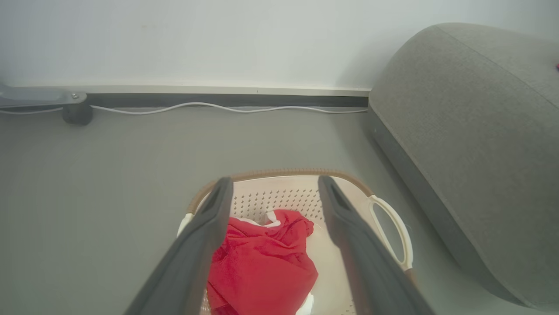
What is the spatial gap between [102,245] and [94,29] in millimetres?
456

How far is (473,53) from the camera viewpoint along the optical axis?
0.37 metres

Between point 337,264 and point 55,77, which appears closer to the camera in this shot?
point 337,264

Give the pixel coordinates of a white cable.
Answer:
(218, 106)

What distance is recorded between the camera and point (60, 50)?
1.480 ft

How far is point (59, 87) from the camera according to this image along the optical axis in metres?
0.51

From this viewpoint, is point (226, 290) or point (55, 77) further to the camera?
point (55, 77)

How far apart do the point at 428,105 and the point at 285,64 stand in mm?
382

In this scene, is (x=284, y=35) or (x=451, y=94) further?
(x=284, y=35)

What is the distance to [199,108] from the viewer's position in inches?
25.45

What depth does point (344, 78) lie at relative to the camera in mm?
702

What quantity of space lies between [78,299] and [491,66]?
79.2 cm

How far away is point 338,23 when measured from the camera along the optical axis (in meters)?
0.55

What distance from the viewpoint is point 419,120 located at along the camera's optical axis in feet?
1.51

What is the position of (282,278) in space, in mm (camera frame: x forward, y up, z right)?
(339, -177, 3)

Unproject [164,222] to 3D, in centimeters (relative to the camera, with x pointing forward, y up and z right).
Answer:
(42.3, -11.1, -23.2)

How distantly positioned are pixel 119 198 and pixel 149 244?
0.13 meters

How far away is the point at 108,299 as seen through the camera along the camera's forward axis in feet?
1.08
